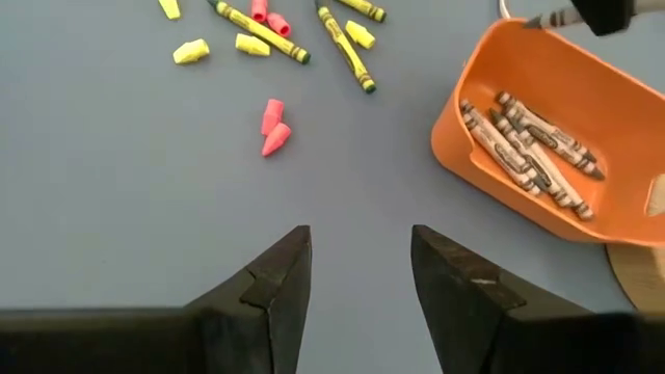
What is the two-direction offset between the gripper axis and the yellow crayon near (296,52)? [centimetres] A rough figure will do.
4 cm to the left and 6 cm up
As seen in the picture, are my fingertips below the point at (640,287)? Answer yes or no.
no
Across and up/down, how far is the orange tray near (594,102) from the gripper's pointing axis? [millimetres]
172 mm to the right and 29 mm up
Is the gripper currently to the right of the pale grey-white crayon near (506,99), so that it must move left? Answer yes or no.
no
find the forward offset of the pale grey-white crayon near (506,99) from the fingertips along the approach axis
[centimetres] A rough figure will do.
approximately 16 cm
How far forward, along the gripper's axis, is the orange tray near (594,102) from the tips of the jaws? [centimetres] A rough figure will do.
approximately 15 cm
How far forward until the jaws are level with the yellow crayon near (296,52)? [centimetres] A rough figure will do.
approximately 18 cm
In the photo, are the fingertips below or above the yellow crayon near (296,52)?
below
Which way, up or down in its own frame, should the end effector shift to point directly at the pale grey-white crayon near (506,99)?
up
